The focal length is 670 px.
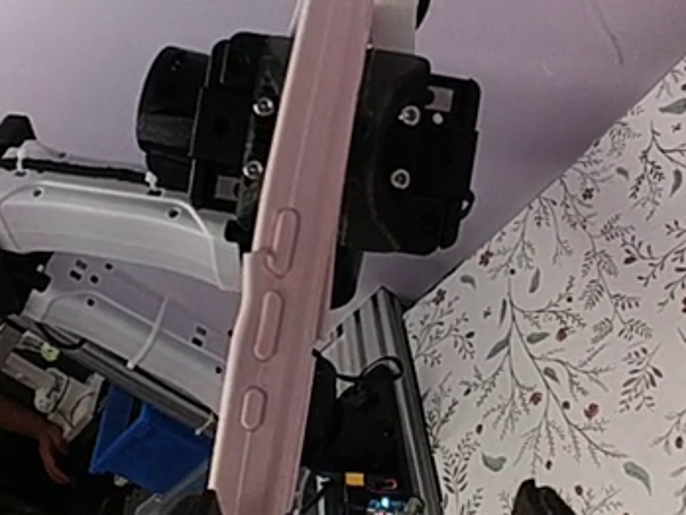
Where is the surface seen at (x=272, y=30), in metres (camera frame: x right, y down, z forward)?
(-0.067, -0.212, 0.601)

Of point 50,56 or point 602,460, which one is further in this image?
point 50,56

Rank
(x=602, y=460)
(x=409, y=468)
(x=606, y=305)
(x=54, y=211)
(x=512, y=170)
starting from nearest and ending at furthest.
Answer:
(x=54, y=211) < (x=602, y=460) < (x=606, y=305) < (x=409, y=468) < (x=512, y=170)

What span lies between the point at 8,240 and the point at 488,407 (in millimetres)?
388

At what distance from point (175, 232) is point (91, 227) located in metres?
0.06

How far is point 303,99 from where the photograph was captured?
11.5 centimetres

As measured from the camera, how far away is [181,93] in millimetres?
299

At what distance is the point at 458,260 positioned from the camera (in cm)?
74.9

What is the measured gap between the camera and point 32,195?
15.44 inches

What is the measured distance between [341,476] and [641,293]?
289 millimetres

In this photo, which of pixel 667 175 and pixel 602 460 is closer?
pixel 602 460

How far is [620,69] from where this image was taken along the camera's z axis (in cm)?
64.4

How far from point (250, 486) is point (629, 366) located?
0.41 meters

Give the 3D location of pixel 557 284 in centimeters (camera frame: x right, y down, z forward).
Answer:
(18.2, 2.5, 55.4)

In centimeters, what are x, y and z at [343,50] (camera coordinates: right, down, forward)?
(0.0, -3.7, 11.7)

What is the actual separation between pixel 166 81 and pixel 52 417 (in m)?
1.25

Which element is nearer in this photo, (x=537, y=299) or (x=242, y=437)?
(x=242, y=437)

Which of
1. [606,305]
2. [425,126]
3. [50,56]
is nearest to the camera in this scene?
[425,126]

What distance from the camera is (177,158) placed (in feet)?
1.03

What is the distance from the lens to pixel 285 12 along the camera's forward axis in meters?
0.59

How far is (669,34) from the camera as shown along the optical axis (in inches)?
24.52

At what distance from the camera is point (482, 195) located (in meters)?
0.72

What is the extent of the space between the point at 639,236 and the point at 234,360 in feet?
1.55
